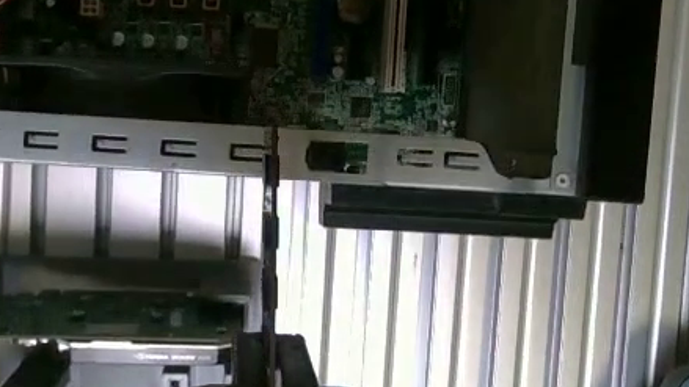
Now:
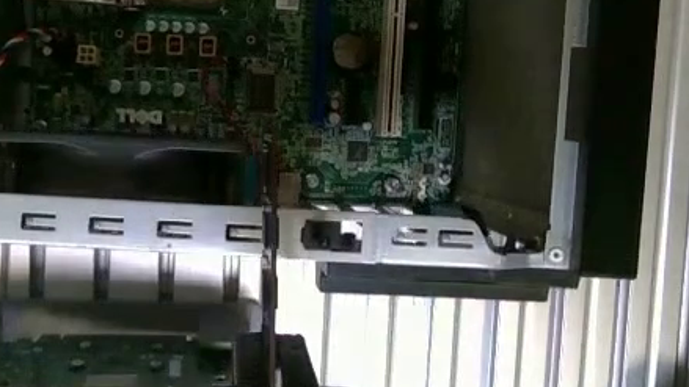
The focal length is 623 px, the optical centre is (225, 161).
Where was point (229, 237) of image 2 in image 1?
[233, 156]
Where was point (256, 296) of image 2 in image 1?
[257, 252]
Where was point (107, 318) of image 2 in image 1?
[108, 276]
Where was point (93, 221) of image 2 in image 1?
[96, 140]
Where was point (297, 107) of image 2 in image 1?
[300, 62]
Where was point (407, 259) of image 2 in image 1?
[412, 181]
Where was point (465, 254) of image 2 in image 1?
[471, 176]
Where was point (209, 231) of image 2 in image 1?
[213, 150]
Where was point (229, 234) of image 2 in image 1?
[233, 153]
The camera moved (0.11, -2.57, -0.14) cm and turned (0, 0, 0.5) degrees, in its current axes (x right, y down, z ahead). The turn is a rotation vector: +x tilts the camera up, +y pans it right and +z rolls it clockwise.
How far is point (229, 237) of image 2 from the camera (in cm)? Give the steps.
Match in image 1: (233, 156)
Lens distortion: small
Without the rotation = (233, 156) rotated by (0, 0, -0.5) degrees = (233, 156)
Shift in y = 156 - 237 = -81 px
Pixels from centre = 156 - 161 = -5 px
Depth = (focal length · move down - pixels from centre · move ahead) / shift = (623 · (-2.57) - (-5) · (-0.14)) / (-81) = (-1601.11 - 0.7) / (-81) = -1601.81 / (-81) = 19.8 cm
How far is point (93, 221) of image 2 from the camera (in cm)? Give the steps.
Match in image 1: (96, 140)
Lens distortion: small
Without the rotation = (96, 140) rotated by (0, 0, -0.5) degrees = (96, 141)
Shift in y = 141 - 221 = -80 px
Pixels from centre = 141 - 161 = -20 px
Depth = (focal length · move down - pixels from centre · move ahead) / shift = (623 · (-2.57) - (-20) · (-0.14)) / (-80) = (-1601.11 - 2.8) / (-80) = -1603.91 / (-80) = 20.0 cm
